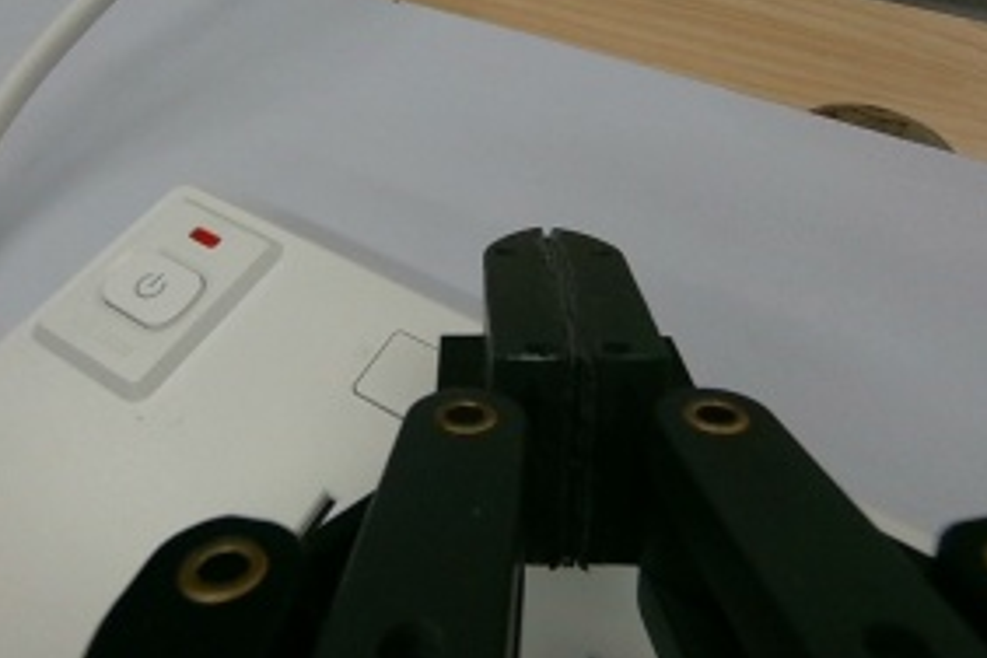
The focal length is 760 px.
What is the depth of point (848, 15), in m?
0.264
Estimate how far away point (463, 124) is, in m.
0.202
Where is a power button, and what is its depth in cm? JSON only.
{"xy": [152, 288], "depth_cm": 13.7}
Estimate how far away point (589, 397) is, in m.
0.076
